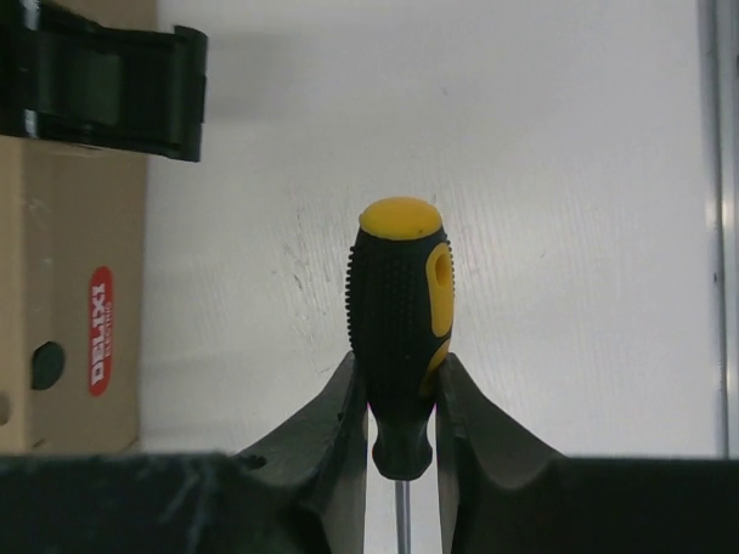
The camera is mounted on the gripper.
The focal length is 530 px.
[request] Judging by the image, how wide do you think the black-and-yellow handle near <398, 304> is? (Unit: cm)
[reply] 2.4 cm
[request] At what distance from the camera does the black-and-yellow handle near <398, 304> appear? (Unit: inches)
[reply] 4.5 in
